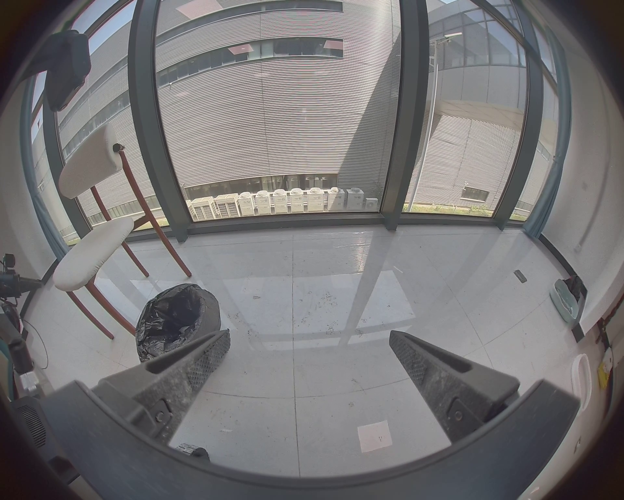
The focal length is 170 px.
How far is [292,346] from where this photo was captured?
1.813ft

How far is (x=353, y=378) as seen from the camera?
1.524 ft

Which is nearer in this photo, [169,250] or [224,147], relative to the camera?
[169,250]

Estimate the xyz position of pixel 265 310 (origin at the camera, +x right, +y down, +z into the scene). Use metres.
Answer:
(-0.188, 0.246, 0.666)

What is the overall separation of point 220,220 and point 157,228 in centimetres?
55.0

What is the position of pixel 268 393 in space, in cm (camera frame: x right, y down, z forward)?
(-13.4, 45.2, 42.7)

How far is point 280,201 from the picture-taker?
3.550 feet

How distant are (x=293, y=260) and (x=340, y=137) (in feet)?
2.47

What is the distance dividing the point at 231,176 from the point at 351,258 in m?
0.88

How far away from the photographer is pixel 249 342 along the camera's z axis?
1.832 ft

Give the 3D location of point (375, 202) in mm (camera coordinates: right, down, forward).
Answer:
(463, -343, 1139)

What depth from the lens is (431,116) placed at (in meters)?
0.76

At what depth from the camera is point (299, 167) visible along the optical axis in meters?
0.96

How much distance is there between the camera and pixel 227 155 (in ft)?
2.84

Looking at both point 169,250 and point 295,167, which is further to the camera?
point 295,167

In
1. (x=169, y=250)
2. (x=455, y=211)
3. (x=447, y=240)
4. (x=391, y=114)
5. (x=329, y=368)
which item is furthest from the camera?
(x=455, y=211)

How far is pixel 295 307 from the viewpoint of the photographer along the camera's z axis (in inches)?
26.64

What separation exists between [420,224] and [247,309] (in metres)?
1.31

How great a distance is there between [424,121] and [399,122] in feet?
0.75

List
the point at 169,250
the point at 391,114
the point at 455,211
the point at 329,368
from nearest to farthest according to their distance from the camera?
1. the point at 329,368
2. the point at 169,250
3. the point at 391,114
4. the point at 455,211

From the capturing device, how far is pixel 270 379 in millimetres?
464

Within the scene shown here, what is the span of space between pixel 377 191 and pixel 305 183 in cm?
49.8

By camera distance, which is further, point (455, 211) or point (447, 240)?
point (455, 211)
